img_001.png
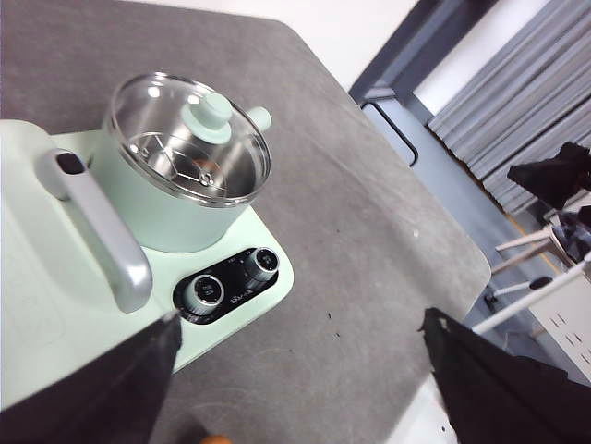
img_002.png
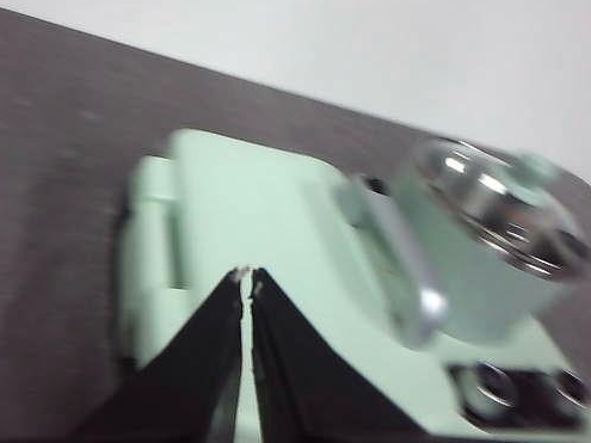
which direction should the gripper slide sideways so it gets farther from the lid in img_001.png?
Right.
